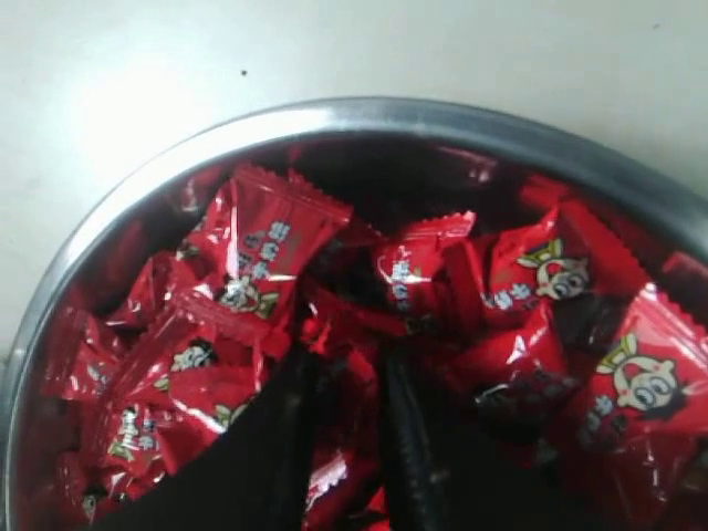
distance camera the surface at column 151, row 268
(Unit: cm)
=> 15.1
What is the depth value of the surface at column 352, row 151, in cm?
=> 12.0
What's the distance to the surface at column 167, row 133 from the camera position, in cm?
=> 17.9
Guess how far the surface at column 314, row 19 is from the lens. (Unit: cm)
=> 15.5
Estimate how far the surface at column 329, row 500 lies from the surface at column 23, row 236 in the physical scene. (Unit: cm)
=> 16.1
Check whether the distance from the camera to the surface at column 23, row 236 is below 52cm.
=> yes
